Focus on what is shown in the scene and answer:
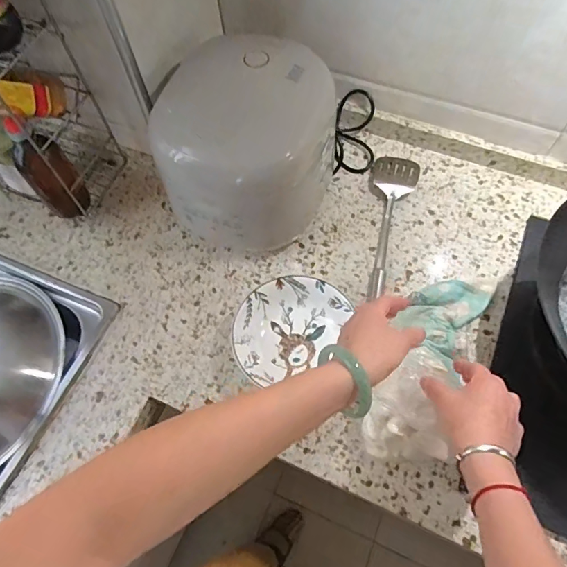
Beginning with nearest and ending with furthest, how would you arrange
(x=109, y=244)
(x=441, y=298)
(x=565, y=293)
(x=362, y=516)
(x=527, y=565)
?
(x=527, y=565) → (x=565, y=293) → (x=441, y=298) → (x=109, y=244) → (x=362, y=516)

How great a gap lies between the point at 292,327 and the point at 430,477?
265 millimetres

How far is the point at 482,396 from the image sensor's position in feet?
1.309

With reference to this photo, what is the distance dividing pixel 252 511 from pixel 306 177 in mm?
1015

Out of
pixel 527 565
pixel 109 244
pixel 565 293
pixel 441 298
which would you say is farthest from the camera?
pixel 109 244

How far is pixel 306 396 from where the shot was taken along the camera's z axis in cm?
33.6

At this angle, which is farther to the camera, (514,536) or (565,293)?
(565,293)

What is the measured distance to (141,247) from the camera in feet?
2.362

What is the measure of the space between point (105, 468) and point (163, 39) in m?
0.585

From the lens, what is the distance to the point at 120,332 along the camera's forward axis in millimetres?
652

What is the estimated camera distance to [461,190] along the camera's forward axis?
29.28 inches

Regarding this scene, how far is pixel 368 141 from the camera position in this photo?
80.7 centimetres

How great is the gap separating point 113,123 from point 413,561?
4.077 ft

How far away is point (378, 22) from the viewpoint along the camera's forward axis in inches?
26.03

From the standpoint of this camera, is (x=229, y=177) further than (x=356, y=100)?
No

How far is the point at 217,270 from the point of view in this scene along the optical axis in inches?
27.30

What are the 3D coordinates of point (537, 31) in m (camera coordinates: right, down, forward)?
(0.338, -0.335, 0.581)

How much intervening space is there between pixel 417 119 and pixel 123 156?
512 mm

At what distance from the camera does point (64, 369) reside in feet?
2.054

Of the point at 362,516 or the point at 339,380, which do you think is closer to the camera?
the point at 339,380

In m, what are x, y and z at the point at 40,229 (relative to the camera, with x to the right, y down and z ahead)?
(-0.413, -0.091, 0.742)

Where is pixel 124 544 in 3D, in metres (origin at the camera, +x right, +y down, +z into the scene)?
(-0.090, 0.148, 0.247)

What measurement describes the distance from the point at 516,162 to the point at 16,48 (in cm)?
73.8
